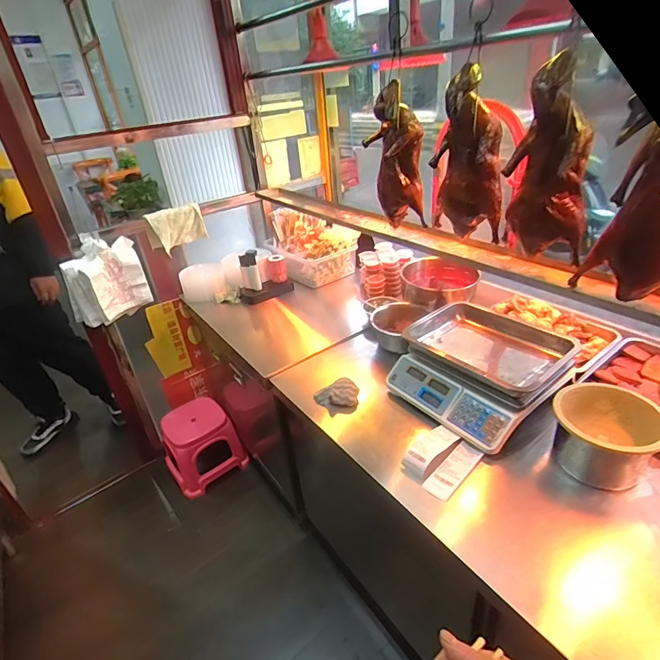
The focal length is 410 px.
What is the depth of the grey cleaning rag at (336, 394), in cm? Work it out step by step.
Edges: (318, 405), (354, 383)
Actual size ≈ 11.3 cm
Apparent size = √((354 − 318)² + (405 − 383)²) = 42 px
Distance = focal length × actual size ÷ apparent size = 410 × 11.3 ÷ 42 = 110.3 cm
